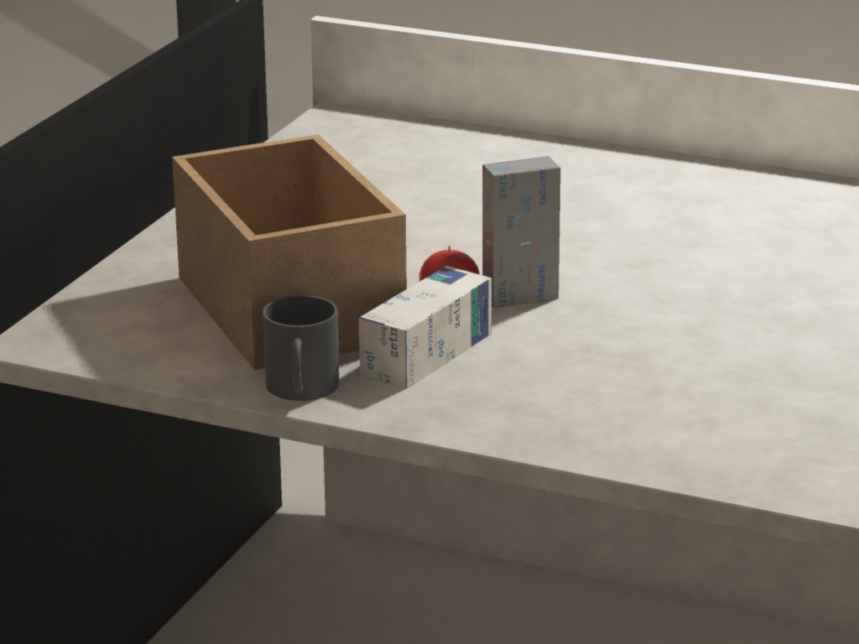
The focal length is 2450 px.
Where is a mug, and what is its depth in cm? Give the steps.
Location: (301, 347)
Endpoints: (299, 295), (302, 400)
Size in the image = √((302 − 299)² + (400 − 295)²) = 105 px
Real size ≈ 13.1 cm
Depth = focal length × real size / size in the image = 2450 × 13.1 / 105 = 305.7 cm
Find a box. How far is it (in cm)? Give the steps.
Location: (521, 230)
Endpoints: (521, 159), (521, 303)
Size in the image = 303 − 159 = 144 px
Real size ≈ 18.6 cm
Depth = focal length × real size / size in the image = 2450 × 18.6 / 144 = 316.5 cm
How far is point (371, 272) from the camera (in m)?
2.970
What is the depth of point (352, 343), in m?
2.999
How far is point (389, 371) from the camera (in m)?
2.914
